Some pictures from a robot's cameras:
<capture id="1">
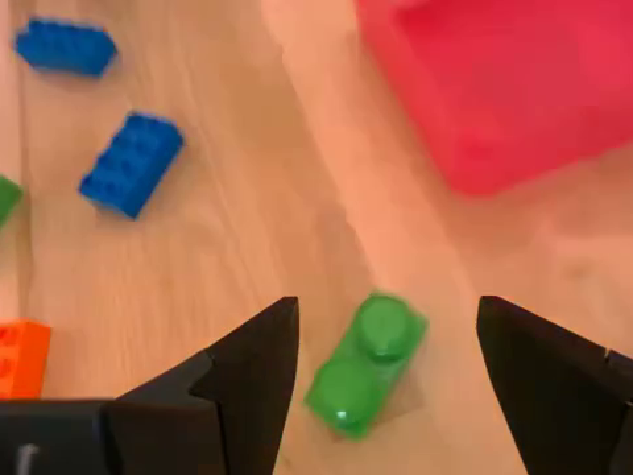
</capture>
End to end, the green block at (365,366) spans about 59 millimeters.
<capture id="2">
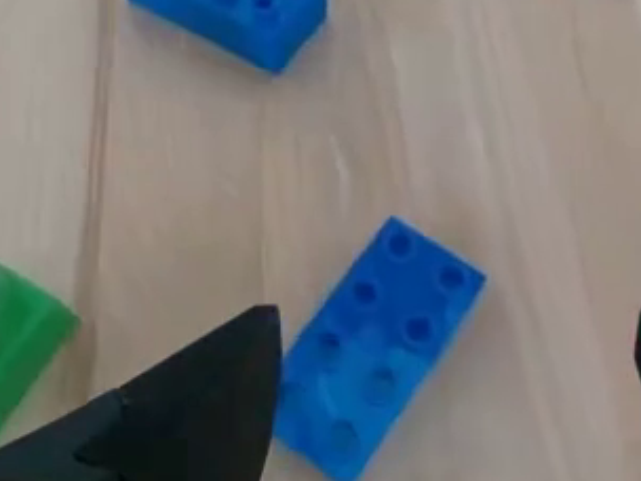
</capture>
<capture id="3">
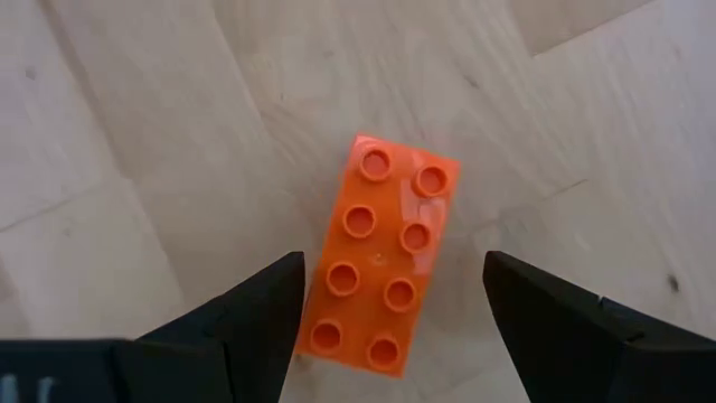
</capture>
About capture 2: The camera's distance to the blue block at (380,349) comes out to 163 millimeters.
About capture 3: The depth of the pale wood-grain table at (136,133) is 113 millimeters.
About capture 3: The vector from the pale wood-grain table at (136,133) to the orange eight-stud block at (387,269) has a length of 89 millimeters.
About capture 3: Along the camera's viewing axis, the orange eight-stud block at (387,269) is 94 millimeters out.
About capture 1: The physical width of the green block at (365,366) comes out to 28 millimeters.
